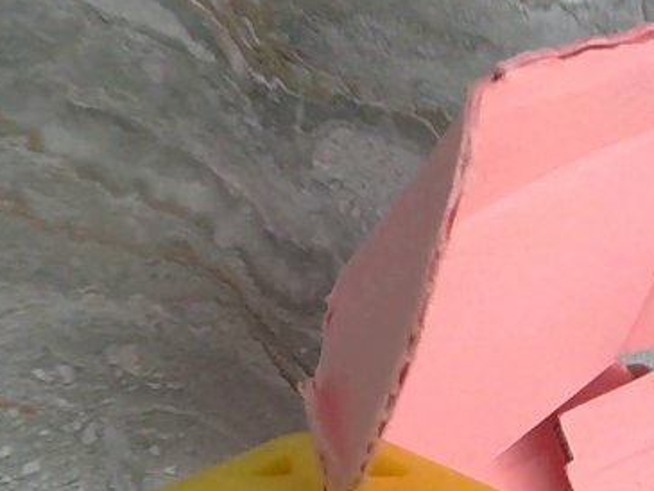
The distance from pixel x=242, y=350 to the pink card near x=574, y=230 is 10.5 cm.
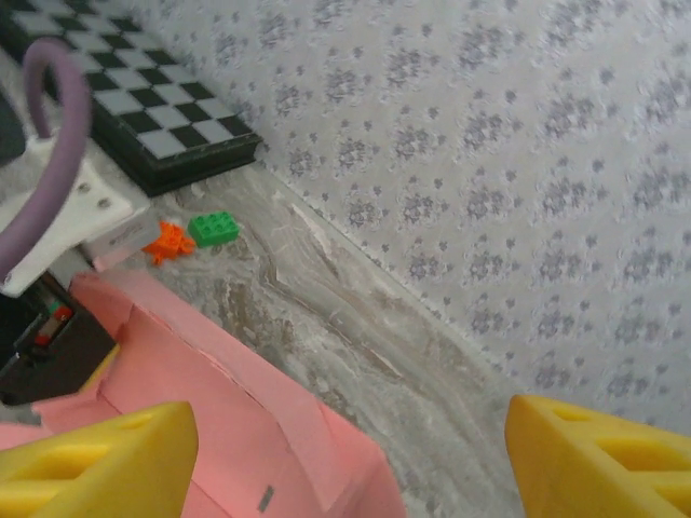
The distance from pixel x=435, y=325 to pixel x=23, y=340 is 48.2 cm.
